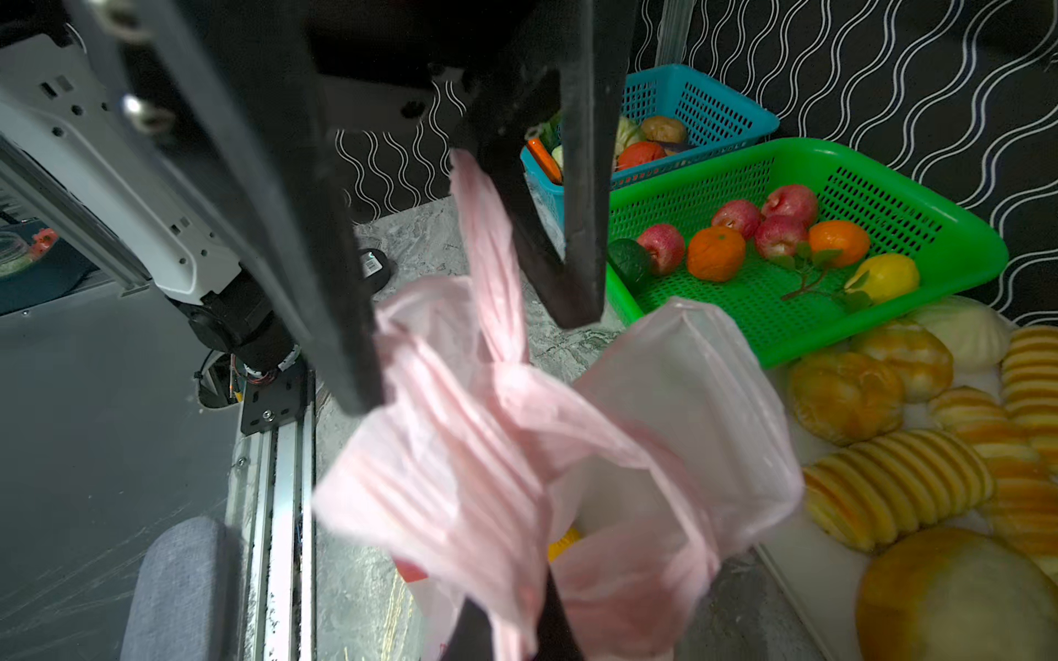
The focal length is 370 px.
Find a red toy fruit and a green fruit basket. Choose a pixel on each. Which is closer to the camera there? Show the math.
Red toy fruit: pixel (663, 239), depth ≈ 47.0 cm
Green fruit basket: pixel (912, 223), depth ≈ 41.5 cm
Depths: 41.5 < 47.0
Answer: green fruit basket
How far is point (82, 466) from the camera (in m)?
0.432
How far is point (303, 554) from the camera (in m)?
0.353
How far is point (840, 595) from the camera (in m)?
0.287
